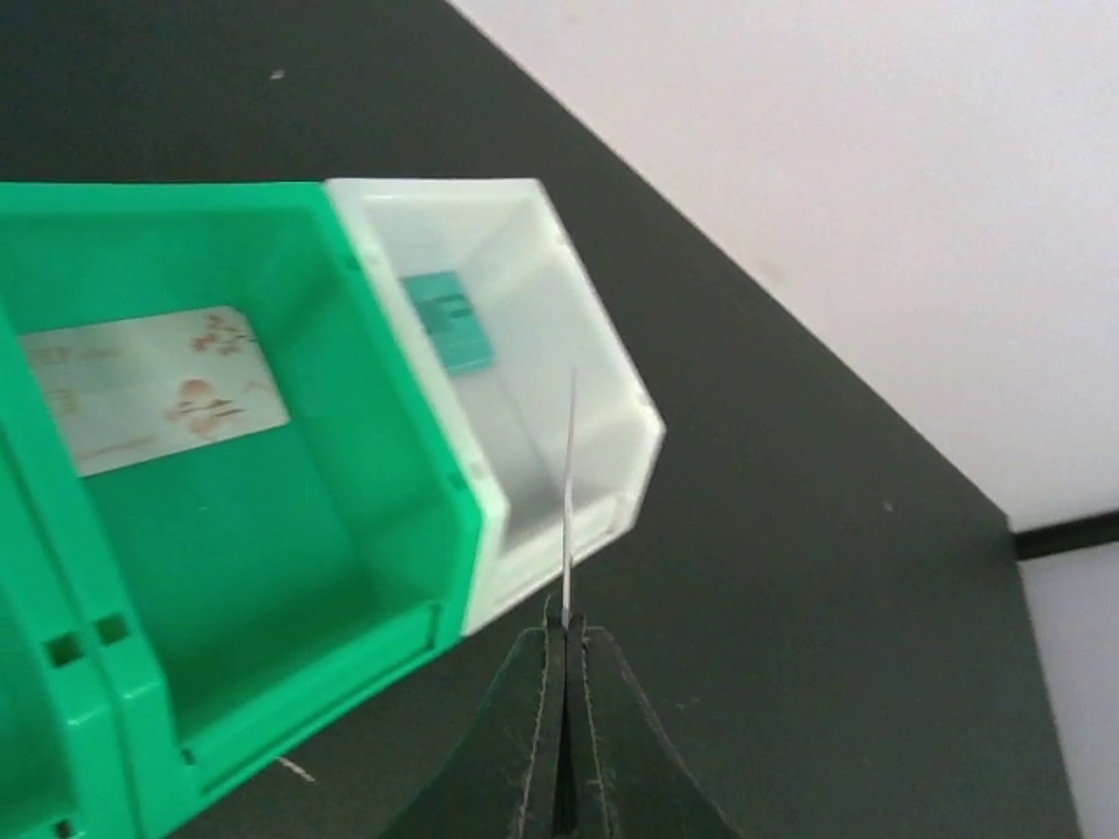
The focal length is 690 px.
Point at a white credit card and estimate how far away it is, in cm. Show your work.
Position in the image: (142, 388)
Opposite edges: (138, 318), (173, 452)
Size in the image = sqrt((173 - 138)**2 + (452 - 318)**2) = 138 px
Physical size ~ 5.6 cm
Depth = focal length * physical size / size in the image = 690 * 5.6 / 138 = 28.0 cm
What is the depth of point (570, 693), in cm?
7.1
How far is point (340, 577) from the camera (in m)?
0.282
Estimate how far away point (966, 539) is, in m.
0.735
